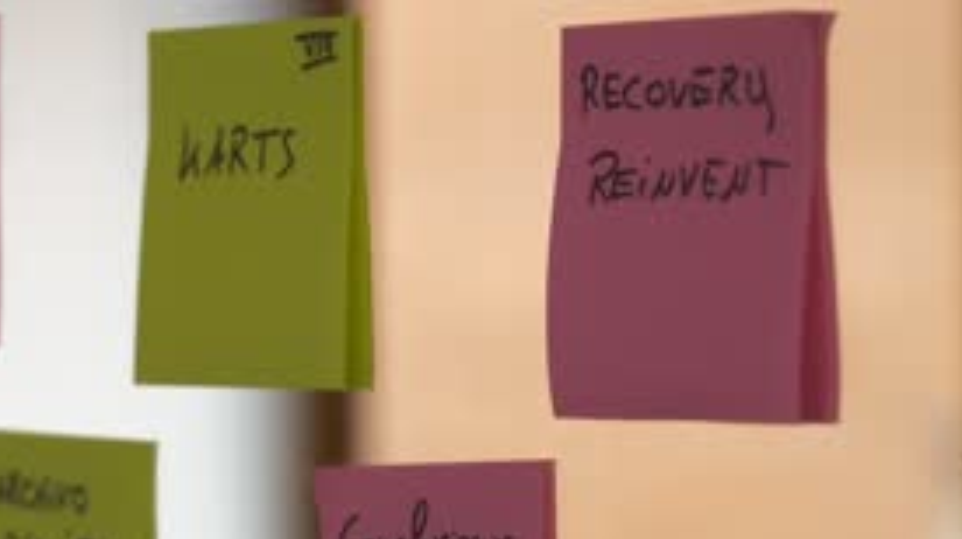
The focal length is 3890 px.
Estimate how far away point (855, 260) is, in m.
0.74
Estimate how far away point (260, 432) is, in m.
0.82
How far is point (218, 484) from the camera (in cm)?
82.4
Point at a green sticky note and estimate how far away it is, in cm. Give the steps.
Position in the image: (257, 208)
Endpoints: (253, 383), (260, 26)
Size in the image = sqrt((260 - 253)^2 + (383 - 26)^2) = 357 px
True size ≈ 7.4 cm
Depth = focal length * true size / size in the image = 3890 * 7.4 / 357 = 80.6 cm
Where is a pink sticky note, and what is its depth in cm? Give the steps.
Position in the image: (694, 222)
Endpoints: (690, 418), (697, 19)
Size in the image = sqrt((697 - 690)^2 + (418 - 19)^2) = 399 px
True size ≈ 7.6 cm
Depth = focal length * true size / size in the image = 3890 * 7.6 / 399 = 74.1 cm
